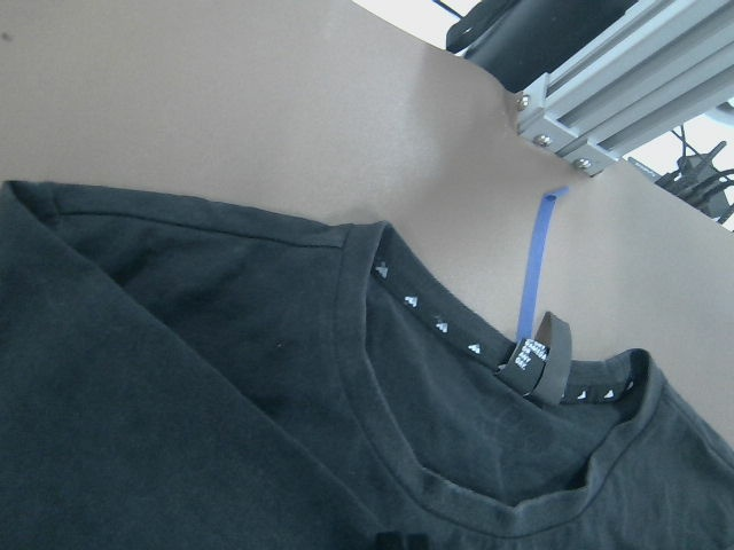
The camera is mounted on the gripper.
Question: How far into the scene is point (132, 36), counting from the camera? Measure in centimeters.
Answer: 24.1 centimetres.

Question: Looking at this photo, would you say point (496, 437) is nearer to the camera than point (699, 513)?
Answer: Yes.

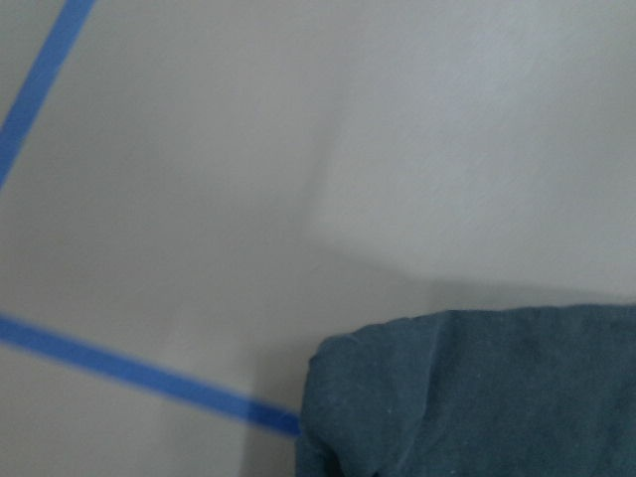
Question: How far into the scene is point (184, 94), counting from the camera? Measure in centimeters.
Answer: 19.8 centimetres.

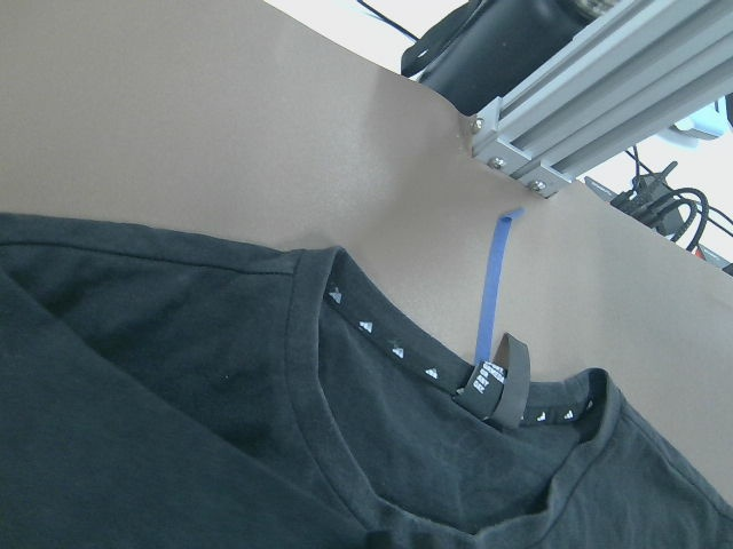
Question: How far into the scene is point (186, 271), counting from the camera? Measure in centimeters.
Answer: 22.4 centimetres.

